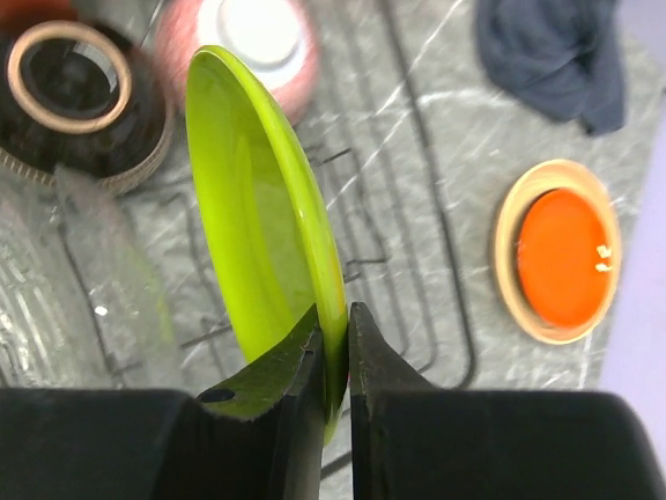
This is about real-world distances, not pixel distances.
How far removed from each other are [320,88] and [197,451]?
388 mm

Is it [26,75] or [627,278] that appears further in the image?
[627,278]

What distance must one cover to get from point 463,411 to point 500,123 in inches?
19.82

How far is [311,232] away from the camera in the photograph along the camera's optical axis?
118 mm

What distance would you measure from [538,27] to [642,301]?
369 millimetres

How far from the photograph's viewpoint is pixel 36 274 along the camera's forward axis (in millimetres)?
178

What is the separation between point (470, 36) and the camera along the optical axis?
0.47m

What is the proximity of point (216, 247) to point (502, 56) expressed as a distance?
0.38 metres

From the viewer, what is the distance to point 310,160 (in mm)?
385

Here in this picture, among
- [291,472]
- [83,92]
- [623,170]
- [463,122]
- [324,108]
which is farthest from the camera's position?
[623,170]

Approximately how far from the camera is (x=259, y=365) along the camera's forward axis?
92mm

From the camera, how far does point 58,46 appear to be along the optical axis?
0.24 meters

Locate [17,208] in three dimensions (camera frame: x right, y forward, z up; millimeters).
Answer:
(-124, 185, 16)

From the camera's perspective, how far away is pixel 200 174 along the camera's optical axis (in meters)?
0.22

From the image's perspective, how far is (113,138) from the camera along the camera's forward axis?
25.4cm

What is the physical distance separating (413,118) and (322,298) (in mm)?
354

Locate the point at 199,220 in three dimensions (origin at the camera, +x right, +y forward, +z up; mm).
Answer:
(-99, 345, 22)

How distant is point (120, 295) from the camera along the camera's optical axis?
0.21 m

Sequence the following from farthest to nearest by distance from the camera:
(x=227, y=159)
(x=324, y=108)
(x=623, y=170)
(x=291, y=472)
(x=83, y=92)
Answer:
(x=623, y=170) > (x=324, y=108) > (x=83, y=92) > (x=227, y=159) > (x=291, y=472)

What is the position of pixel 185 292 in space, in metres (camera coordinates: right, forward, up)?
(-0.109, 0.341, -0.031)

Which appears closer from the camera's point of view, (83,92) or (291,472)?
(291,472)

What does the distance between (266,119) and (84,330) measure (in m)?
0.12

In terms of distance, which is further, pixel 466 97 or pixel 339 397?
pixel 466 97
